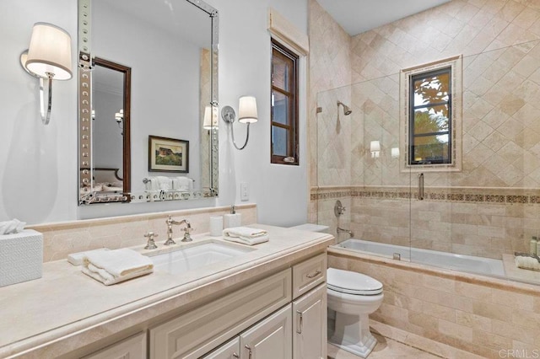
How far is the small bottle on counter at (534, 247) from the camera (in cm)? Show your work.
Endpoints: (534, 236), (534, 255)
Actual size ≈ 16.0 cm
Size in the image = 255 − 236 = 19 px
Focal length ≈ 280 px
Distance from the camera = focal length × actual size ÷ size in the image = 280 × 16.0 ÷ 19 = 235.8 cm
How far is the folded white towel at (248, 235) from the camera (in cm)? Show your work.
Endpoints: (222, 232), (269, 239)
Actual size ≈ 24.0 cm
Size in the image = √((269 − 222)² + (239 − 232)²) = 48 px
Distance from the camera = focal length × actual size ÷ size in the image = 280 × 24.0 ÷ 48 = 140.0 cm
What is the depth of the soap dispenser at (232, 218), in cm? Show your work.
Endpoints: (232, 205), (232, 227)
Actual size ≈ 13.5 cm
Size in the image = 227 − 205 = 22 px
Distance from the camera = focal length × actual size ÷ size in the image = 280 × 13.5 ÷ 22 = 171.8 cm
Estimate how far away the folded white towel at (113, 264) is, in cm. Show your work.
Endpoints: (81, 269), (153, 264)
Actual size ≈ 23.3 cm
Size in the image = √((153 − 81)² + (269 − 264)²) = 72 px
Distance from the camera = focal length × actual size ÷ size in the image = 280 × 23.3 ÷ 72 = 90.6 cm
